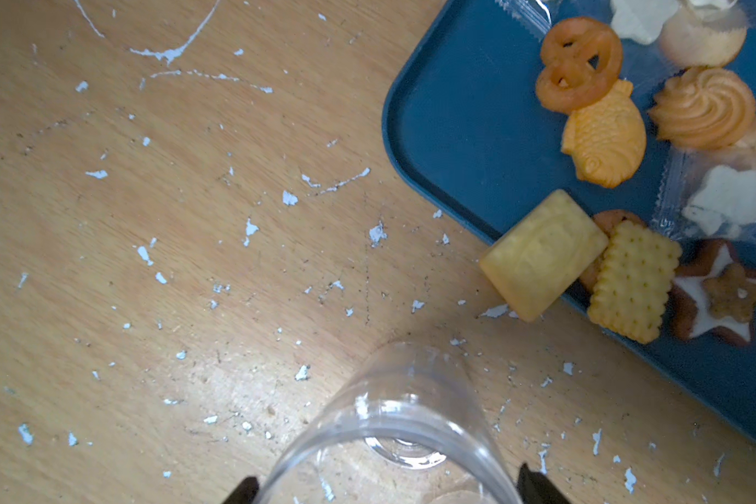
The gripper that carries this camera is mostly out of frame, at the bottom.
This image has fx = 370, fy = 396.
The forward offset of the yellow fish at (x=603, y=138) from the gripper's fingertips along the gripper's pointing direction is 0.12 metres.
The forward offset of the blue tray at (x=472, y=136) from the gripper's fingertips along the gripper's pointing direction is 0.14 metres.
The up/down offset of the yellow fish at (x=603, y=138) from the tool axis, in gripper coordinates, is 0.07 metres up.
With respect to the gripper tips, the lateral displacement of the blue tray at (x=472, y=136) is 0.04 metres right.
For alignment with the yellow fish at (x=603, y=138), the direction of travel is right.
